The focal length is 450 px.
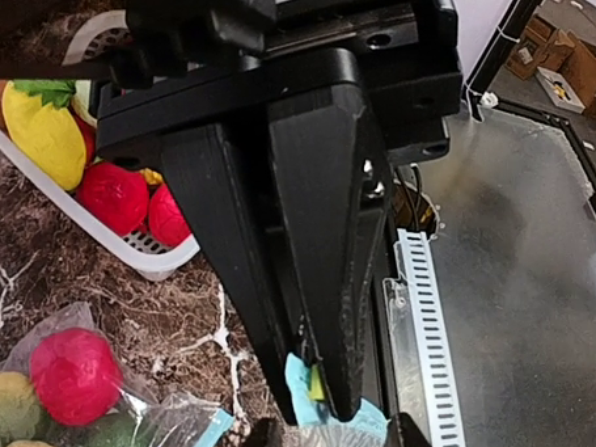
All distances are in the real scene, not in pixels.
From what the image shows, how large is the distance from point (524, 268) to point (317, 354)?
0.544 metres

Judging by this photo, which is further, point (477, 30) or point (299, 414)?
point (477, 30)

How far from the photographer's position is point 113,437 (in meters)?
0.276

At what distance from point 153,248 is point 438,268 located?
32.4 cm

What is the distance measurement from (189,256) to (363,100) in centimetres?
26.7

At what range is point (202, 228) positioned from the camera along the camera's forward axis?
0.342 ft

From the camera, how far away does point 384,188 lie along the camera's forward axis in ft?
0.435

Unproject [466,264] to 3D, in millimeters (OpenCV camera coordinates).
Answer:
(210, 52, 532)

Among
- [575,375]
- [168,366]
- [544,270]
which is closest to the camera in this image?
[168,366]

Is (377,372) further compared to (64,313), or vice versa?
(377,372)

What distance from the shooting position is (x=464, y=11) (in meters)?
0.638

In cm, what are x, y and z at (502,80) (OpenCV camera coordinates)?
(131.9, -91.5, 259.6)

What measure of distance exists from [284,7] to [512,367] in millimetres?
487

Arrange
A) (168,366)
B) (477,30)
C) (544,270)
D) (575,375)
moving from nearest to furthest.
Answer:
1. (168,366)
2. (575,375)
3. (544,270)
4. (477,30)

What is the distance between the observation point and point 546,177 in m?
0.694

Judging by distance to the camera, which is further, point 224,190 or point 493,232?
point 493,232

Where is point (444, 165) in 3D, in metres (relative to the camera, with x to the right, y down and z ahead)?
(0.217, -0.084, 0.636)

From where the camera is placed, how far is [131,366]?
1.219 ft

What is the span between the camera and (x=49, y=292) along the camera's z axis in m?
0.387

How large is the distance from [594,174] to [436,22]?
84.1 cm

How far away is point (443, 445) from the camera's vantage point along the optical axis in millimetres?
387

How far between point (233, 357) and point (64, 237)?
213 mm

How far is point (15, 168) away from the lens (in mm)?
456
